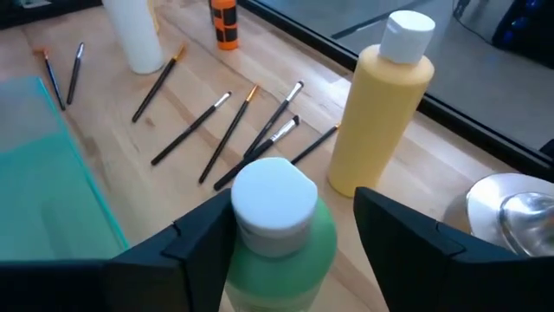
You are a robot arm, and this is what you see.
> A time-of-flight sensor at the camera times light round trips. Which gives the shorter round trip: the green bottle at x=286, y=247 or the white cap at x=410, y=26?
the green bottle
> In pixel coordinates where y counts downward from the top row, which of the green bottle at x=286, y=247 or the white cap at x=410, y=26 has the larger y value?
the green bottle
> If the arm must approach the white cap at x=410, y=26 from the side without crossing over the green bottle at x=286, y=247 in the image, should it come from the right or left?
right
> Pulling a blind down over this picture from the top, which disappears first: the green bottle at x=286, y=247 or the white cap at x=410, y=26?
the white cap
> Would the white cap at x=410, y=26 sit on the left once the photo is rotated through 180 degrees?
yes
